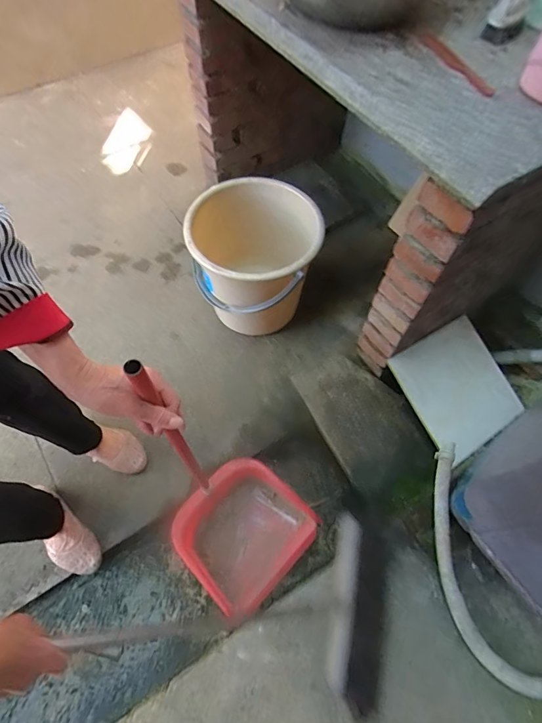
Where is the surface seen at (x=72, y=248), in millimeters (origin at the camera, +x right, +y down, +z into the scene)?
(-698, -398, 1428)

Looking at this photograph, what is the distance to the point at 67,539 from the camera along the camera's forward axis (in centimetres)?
94.0

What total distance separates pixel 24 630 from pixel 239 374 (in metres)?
0.82

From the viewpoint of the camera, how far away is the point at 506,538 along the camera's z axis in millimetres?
701

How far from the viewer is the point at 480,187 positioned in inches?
22.88

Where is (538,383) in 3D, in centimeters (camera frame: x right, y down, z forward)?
(78.3, 6.4, 118.8)

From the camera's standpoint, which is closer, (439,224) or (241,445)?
(439,224)

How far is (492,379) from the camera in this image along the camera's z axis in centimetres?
113.3

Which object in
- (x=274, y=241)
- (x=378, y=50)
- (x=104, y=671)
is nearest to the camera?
(x=378, y=50)

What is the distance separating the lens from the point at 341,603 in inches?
30.25

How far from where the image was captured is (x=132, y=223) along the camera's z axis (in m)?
1.51

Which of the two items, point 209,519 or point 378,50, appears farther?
point 209,519

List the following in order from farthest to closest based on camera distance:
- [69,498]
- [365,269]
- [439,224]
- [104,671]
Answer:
[365,269], [69,498], [104,671], [439,224]

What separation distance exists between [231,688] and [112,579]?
15.03 inches

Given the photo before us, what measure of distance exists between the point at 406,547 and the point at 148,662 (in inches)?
24.27

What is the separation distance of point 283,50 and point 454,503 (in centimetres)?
95.9

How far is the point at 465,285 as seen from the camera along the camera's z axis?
0.94 m

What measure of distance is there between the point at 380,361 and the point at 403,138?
608mm

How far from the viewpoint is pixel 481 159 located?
0.63 metres

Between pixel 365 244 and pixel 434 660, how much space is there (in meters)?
1.18

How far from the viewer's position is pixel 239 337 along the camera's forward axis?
124.2cm

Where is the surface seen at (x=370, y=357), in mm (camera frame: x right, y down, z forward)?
(281, -10, 1147)

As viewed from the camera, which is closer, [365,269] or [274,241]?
[274,241]
